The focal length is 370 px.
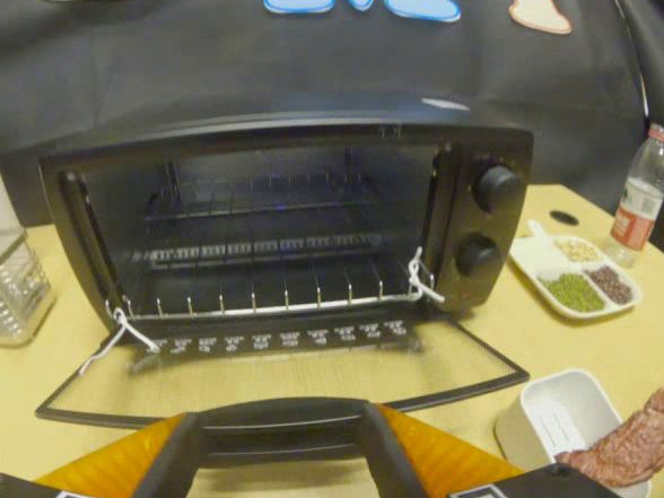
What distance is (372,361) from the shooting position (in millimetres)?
287

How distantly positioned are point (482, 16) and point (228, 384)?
0.741 meters

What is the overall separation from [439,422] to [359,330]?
0.121 meters

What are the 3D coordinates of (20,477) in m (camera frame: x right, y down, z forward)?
(-0.224, 0.201, 0.138)

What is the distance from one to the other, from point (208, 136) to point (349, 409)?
0.581ft

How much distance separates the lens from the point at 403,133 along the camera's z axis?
210 mm

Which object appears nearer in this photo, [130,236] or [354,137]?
[354,137]

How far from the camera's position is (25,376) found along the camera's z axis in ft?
0.751

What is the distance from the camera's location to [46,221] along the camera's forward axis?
1.629ft

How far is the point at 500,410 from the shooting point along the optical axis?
0.777ft

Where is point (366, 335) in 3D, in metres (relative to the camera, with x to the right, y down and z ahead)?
(0.032, 0.087, 0.312)

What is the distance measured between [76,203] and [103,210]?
33 mm

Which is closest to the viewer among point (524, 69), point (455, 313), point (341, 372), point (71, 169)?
point (71, 169)

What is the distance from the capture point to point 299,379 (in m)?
0.268

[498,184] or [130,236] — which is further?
[130,236]

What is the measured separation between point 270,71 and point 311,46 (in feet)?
0.266

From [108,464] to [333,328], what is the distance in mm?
251

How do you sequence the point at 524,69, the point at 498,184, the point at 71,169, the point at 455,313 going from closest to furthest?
the point at 71,169 < the point at 498,184 < the point at 455,313 < the point at 524,69

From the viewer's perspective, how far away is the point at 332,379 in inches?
10.58

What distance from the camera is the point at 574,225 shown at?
1.634 ft

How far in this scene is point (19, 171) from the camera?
432 millimetres

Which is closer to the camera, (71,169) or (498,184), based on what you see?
(71,169)

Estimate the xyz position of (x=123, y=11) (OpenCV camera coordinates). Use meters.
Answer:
(-0.294, -0.422, 0.366)
